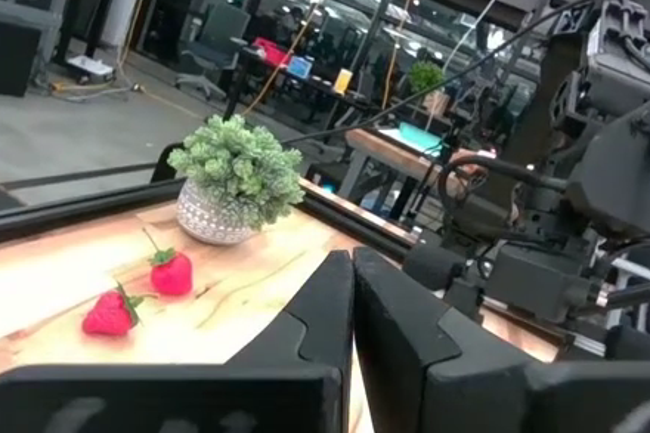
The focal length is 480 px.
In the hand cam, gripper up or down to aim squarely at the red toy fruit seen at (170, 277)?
Go down to aim at the red toy fruit seen at (170, 277).

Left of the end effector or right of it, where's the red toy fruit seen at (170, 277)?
Easy: left.

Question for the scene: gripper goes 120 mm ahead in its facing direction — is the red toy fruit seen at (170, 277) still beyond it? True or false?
true

